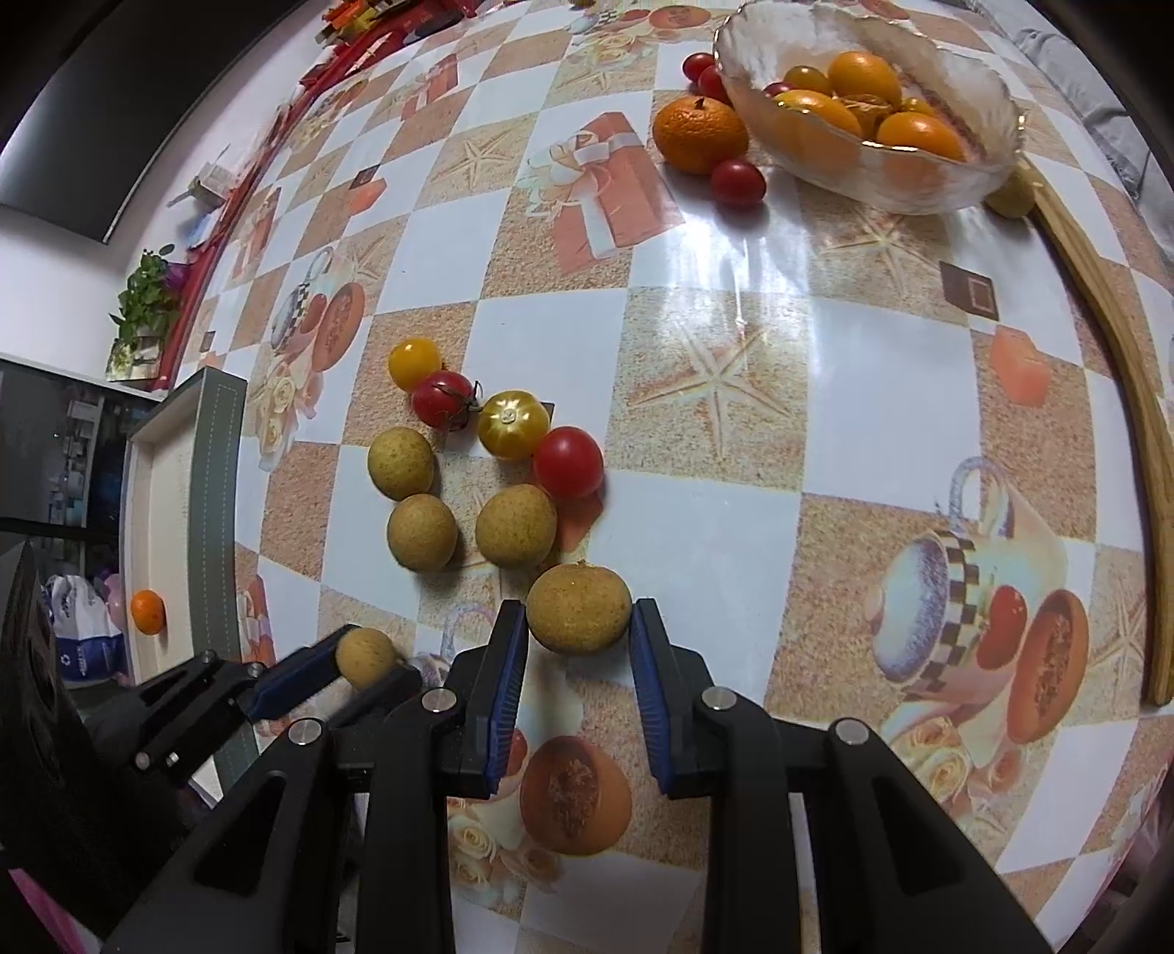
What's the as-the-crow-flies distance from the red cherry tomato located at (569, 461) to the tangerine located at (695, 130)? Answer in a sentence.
That's roughly 13.2 centimeters.

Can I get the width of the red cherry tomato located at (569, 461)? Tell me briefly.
Maybe 2.1 centimeters.

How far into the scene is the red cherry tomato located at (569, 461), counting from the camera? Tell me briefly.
13.0 centimeters, roughly.

